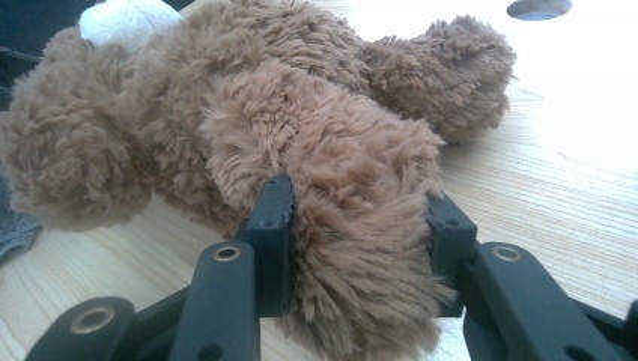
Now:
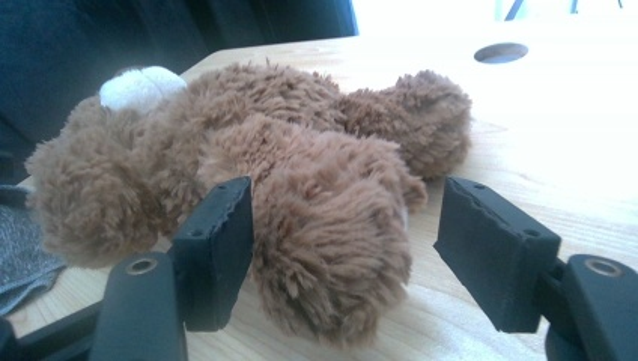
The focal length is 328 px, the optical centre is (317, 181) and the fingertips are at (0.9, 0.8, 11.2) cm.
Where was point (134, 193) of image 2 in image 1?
[123, 147]
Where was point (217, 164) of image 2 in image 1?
[227, 121]
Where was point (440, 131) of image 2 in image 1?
[478, 90]
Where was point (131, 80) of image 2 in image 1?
[117, 9]
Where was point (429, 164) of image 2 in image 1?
[461, 128]
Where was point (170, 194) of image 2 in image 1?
[165, 149]
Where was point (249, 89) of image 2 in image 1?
[261, 27]
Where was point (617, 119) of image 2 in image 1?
out of view
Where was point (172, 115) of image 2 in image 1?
[168, 53]
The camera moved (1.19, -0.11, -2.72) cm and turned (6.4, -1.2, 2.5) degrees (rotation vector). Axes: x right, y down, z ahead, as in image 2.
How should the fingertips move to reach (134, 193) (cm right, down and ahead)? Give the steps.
Match in image 1: (123, 147)
Lens distortion: small
With the camera's turn undone = (123, 147) rotated by (-6.4, 1.2, -2.5) degrees = (132, 192)
Parallax in x = 132 - 134 = -2 px, too small to triangulate
Depth ~ 15.4 cm
Right of the camera = (x - centre x) * depth / focal length = (134 - 317) * 15.4 / 328 = -8.6 cm
Down from the camera = (y - centre y) * depth / focal length = (193 - 181) * 15.4 / 328 = 0.6 cm
From the fingertips = (right, down, depth) - fingertips = (-8.6, 0.6, 15.4) - (0.9, 0.8, 11.2) = (-9.5, -0.2, 4.2) cm
Would closing now pinch that exact spot? no
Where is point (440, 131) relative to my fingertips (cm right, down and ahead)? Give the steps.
Match in image 1: (478, 90)
Lens distortion: small
With the camera's turn undone = (478, 90) rotated by (-6.4, 1.2, -2.5) degrees = (479, 121)
Parallax in x = 479 - 440 = 39 px
Pixels from centre = 479 - 317 = 162 px
Depth = (focal length * move right - pixels from centre * move ahead) / parallax = (328 * 1.19 - 162 * (-2.72)) / 39 = (390.32 - (-440.64)) / 39 = 830.96 / 39 = 21.3 cm
Right of the camera = (x - centre x) * depth / focal length = (440 - 317) * 21.3 / 328 = 8.0 cm
Down from the camera = (y - centre y) * depth / focal length = (131 - 181) * 21.3 / 328 = -3.2 cm
From the fingertips = (right, down, depth) - fingertips = (8.0, -3.2, 21.3) - (0.9, 0.8, 11.2) = (7.1, -4.0, 10.1) cm
Would closing now pinch that exact spot? no
